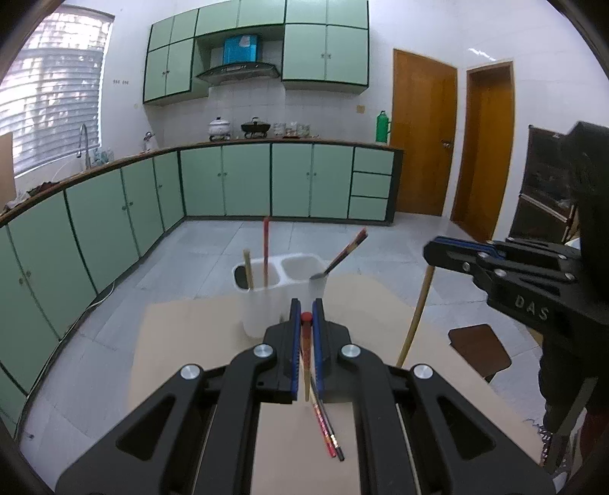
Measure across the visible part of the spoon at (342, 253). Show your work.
Real span ≈ 10.6 cm
Edges: (315, 279), (367, 231)
Span in pixels = √((367 − 315)² + (279 − 231)²) = 71 px
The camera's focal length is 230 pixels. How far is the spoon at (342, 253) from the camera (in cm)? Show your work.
Depth = focal length × real span / span in pixels = 230 × 10.6 / 71 = 34.3 cm
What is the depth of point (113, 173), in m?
1.046
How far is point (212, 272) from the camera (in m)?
1.422
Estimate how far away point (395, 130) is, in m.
2.237
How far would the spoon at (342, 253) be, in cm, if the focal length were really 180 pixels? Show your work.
Depth = focal length × real span / span in pixels = 180 × 10.6 / 71 = 26.9 cm
